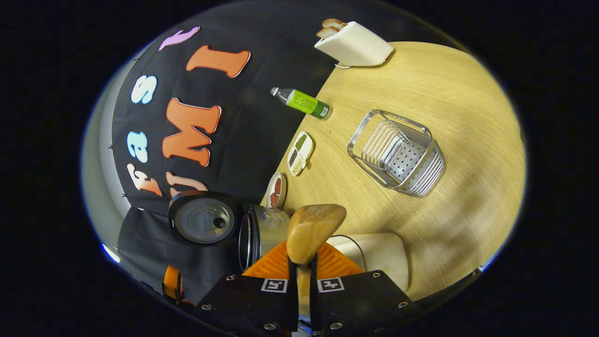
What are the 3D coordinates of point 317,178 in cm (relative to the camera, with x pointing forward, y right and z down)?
(43.0, 5.3, 2.2)

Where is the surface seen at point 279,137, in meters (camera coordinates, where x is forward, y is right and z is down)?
(0.719, -0.099, -0.189)

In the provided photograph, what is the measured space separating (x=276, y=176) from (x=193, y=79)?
680 mm

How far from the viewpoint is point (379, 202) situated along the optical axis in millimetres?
227

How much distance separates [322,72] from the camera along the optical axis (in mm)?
536

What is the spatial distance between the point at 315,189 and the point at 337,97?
348 mm

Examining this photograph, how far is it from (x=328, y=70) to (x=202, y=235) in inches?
35.11

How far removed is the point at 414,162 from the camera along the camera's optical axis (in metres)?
0.168

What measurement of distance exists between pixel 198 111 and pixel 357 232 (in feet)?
2.541

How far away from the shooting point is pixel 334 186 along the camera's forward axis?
35.2 cm

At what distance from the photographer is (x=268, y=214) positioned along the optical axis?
0.335 metres

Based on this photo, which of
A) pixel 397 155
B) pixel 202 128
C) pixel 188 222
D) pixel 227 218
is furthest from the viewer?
pixel 202 128

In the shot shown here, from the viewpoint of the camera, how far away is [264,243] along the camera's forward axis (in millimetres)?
251

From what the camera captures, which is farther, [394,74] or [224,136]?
[224,136]

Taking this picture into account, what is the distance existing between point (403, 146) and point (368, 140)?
101 millimetres

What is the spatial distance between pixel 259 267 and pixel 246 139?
0.691 metres

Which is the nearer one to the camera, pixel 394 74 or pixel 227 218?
pixel 394 74

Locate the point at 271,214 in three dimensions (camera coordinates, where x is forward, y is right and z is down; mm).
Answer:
(342, -68, 116)

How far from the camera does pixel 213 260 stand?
46.7 centimetres

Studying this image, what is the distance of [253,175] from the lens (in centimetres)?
82.6

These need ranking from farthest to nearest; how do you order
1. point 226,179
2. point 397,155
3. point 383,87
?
point 226,179, point 383,87, point 397,155

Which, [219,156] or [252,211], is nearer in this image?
[252,211]

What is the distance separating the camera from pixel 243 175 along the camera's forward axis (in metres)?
0.809
